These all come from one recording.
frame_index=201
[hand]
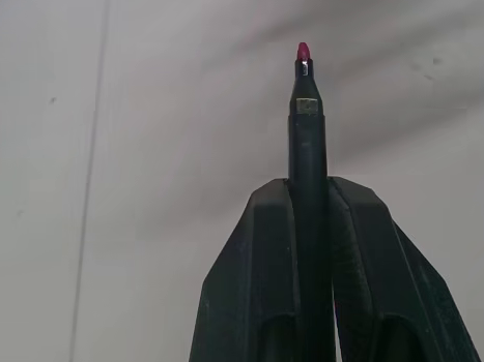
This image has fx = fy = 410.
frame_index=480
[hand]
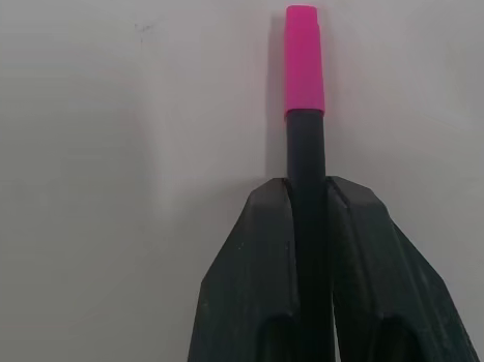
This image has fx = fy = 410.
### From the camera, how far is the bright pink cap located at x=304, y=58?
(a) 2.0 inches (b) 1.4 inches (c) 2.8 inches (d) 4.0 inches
(d)

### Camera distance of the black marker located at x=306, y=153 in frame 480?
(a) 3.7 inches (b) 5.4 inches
(a)

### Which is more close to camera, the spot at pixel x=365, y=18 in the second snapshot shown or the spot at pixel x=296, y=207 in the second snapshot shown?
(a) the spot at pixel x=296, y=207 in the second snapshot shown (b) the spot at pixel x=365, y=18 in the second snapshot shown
(a)

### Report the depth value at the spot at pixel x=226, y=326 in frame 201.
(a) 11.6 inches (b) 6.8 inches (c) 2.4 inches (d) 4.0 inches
(c)

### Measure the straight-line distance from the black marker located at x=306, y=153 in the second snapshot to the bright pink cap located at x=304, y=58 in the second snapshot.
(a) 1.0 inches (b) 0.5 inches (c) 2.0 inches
(a)

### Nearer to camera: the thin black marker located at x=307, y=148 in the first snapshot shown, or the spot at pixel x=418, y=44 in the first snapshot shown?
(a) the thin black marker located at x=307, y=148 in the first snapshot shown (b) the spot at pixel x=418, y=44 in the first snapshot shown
(a)

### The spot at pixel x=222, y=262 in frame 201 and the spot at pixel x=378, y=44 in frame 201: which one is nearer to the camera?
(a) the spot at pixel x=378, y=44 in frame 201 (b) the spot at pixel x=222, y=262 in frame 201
(b)

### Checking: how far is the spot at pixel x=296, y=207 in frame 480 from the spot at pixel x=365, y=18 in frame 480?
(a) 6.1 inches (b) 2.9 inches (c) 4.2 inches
(b)

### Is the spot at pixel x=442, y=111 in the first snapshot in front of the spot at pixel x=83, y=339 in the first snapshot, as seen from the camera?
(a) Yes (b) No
(a)

